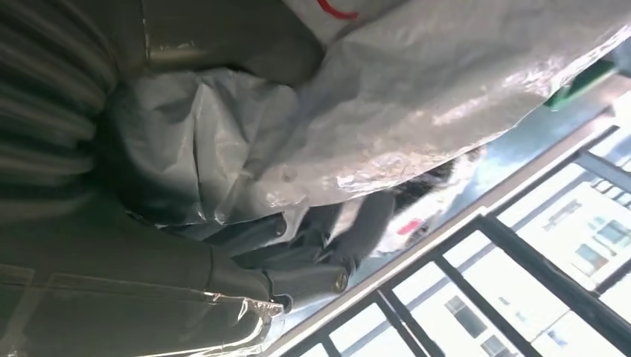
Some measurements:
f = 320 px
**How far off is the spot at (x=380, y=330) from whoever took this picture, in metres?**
2.458 metres

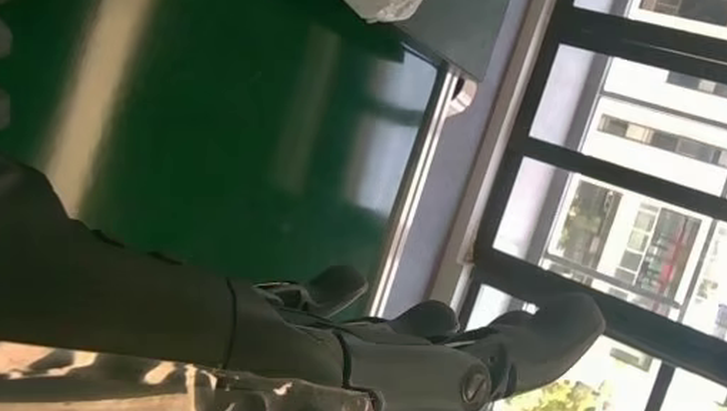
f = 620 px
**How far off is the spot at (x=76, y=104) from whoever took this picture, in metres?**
0.349 metres

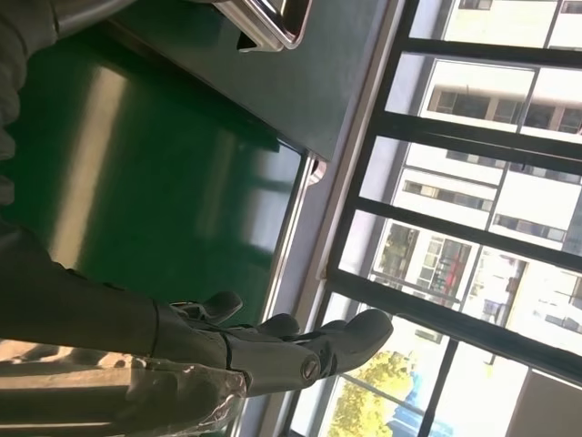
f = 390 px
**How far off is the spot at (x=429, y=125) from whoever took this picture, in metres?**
2.587 metres

